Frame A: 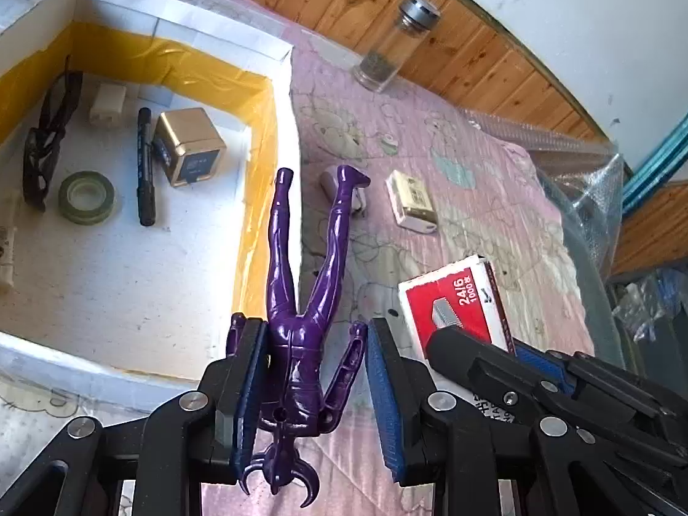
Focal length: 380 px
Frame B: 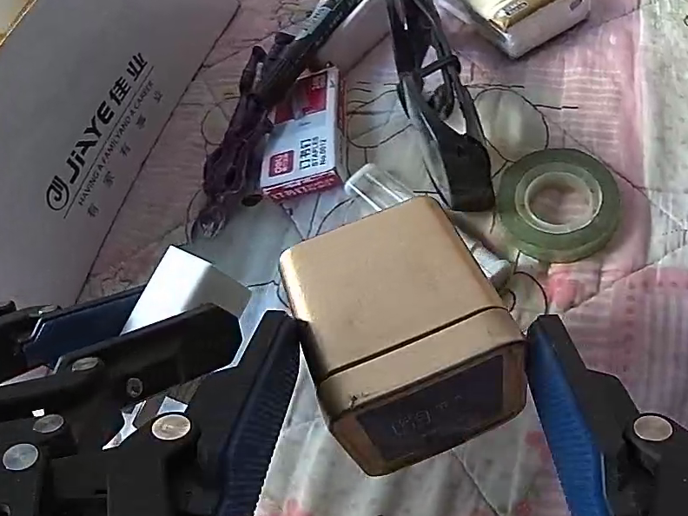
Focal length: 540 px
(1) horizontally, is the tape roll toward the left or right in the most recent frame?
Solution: right
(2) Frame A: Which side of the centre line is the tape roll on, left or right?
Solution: left
